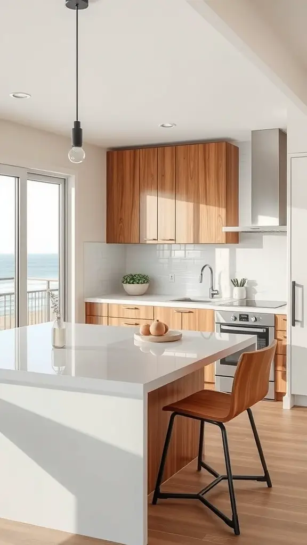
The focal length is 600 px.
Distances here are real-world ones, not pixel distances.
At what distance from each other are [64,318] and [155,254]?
51.7 inches

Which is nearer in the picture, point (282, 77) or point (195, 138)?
point (282, 77)

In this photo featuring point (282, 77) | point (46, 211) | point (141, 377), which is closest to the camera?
point (141, 377)

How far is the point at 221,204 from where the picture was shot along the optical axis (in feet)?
19.3

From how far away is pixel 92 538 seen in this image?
279cm

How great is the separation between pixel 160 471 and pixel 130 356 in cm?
69

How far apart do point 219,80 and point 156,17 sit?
1.09 m

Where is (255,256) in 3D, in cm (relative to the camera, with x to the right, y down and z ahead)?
(104, -16, 616)

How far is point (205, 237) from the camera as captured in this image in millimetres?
5996

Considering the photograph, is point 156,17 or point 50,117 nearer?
point 156,17

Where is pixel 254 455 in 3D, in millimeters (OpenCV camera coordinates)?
(664, 1207, 3949)

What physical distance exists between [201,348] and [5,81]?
87.6 inches

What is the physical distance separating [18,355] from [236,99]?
254 centimetres

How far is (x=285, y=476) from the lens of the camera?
3.60 meters

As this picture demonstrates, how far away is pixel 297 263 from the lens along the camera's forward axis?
16.5 ft

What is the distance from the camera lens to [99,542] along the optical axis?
9.00ft

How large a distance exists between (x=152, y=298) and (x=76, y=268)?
84 centimetres

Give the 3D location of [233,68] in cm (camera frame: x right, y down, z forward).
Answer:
(49, -125, 370)

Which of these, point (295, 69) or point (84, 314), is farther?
point (84, 314)

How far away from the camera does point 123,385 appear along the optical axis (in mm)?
2514

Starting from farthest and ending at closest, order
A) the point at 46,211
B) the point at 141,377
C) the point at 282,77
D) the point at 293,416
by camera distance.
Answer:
the point at 46,211, the point at 293,416, the point at 282,77, the point at 141,377

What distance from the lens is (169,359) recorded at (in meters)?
2.92

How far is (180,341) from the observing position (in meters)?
3.45
